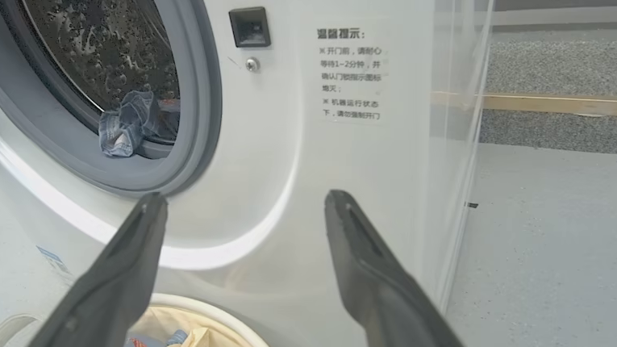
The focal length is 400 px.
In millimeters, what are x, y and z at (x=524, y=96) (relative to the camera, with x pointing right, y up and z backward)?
(398, 145, -792)

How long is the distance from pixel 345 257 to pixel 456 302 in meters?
0.57

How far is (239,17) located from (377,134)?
0.10 m

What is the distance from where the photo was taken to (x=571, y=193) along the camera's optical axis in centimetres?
74.5

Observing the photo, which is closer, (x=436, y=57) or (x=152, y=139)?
(x=436, y=57)

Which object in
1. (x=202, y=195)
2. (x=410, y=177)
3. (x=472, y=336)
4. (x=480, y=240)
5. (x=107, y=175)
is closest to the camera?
(x=410, y=177)

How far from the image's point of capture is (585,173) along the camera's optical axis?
78.1cm

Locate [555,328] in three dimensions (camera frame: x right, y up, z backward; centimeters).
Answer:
(31.1, -19.6, -56.3)

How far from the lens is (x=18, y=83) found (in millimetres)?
385

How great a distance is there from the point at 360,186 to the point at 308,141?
3.9cm

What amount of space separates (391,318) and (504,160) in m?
0.84

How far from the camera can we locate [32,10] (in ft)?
1.31

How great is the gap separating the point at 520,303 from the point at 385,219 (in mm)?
456

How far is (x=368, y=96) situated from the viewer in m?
0.19

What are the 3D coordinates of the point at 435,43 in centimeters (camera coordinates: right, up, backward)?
(5.3, 5.5, -17.4)

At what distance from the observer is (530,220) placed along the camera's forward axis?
0.70 m

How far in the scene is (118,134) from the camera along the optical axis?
0.43 m

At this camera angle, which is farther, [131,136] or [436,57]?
[131,136]

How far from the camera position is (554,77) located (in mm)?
818

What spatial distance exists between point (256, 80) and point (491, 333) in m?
0.50

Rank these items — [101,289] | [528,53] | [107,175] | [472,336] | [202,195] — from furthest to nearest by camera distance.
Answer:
[528,53] → [472,336] → [107,175] → [202,195] → [101,289]

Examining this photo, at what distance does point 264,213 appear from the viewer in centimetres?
30.5
